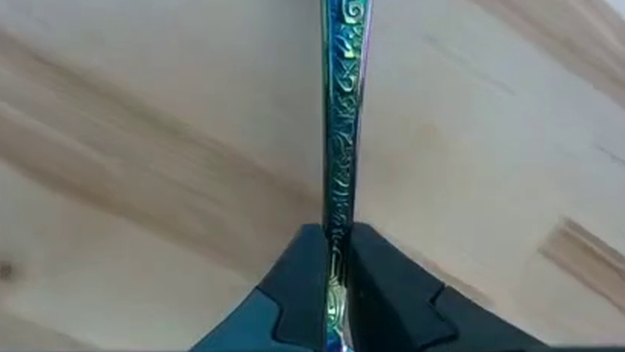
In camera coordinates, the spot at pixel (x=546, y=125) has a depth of 116 millimetres.
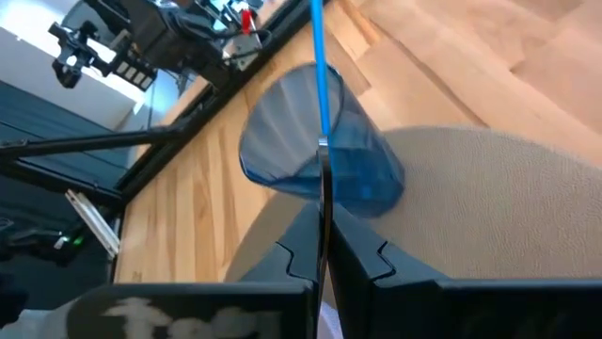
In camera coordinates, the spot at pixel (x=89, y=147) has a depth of 522 millimetres.
